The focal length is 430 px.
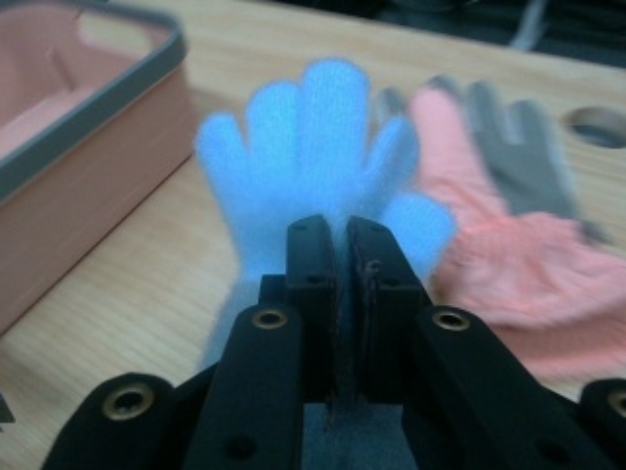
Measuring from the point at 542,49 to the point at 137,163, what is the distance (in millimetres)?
1623

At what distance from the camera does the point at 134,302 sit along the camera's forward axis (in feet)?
0.79

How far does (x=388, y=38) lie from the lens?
16.40 inches

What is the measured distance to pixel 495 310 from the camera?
0.585 ft

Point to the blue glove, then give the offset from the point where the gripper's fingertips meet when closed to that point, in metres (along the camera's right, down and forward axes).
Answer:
(319, 147), offset (-0.002, -0.029, -0.002)

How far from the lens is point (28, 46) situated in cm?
34.2

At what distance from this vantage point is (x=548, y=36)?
154.1 cm

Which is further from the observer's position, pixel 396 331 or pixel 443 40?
pixel 443 40

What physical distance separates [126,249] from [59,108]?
187 mm

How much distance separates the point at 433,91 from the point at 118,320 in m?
0.23

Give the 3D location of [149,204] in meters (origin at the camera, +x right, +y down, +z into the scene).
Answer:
(-0.114, -0.021, 0.290)

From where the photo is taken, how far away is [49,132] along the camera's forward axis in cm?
20.2

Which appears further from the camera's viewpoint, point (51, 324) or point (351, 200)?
point (51, 324)

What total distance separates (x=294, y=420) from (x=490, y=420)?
0.074ft

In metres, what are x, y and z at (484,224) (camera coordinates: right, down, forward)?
(0.084, -0.005, 0.214)

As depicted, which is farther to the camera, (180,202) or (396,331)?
(180,202)

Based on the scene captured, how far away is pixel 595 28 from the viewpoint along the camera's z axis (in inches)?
61.04

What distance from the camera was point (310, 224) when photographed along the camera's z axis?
9.7cm
